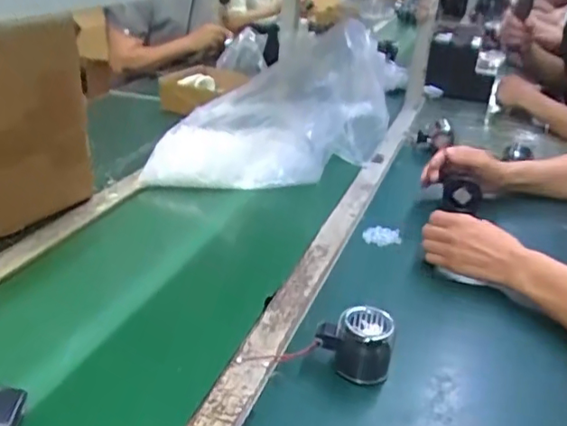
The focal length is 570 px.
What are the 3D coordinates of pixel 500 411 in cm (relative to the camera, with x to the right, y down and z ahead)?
(20.5, 18.8, 54.0)

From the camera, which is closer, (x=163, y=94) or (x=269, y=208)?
(x=269, y=208)

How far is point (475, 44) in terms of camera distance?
5.090ft

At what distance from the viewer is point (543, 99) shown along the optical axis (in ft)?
4.555

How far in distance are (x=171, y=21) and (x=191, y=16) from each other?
8.4 cm

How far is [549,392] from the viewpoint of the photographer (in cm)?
56.3

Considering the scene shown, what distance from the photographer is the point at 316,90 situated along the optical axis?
1.017 metres

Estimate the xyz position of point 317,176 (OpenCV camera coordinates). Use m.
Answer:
(0.057, -0.062, 0.963)

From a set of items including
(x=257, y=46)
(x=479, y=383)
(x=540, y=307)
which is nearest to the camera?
(x=479, y=383)

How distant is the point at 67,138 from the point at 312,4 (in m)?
1.729

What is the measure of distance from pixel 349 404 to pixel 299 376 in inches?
2.19

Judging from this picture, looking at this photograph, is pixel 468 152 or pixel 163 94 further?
pixel 163 94

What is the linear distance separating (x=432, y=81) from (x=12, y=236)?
41.73 inches

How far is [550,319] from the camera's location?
2.127 feet

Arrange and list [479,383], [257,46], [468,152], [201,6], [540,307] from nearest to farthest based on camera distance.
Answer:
[479,383]
[540,307]
[468,152]
[257,46]
[201,6]

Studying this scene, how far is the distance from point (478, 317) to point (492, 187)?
35.6 cm

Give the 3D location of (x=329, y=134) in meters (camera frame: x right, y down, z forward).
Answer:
(0.079, -0.135, 0.975)

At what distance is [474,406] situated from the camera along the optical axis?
544mm

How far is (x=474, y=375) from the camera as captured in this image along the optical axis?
58.2 centimetres

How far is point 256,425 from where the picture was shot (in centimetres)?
50.2

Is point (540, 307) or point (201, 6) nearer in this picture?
point (540, 307)

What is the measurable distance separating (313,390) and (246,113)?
0.646 m

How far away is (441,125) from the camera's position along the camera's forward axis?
1133mm
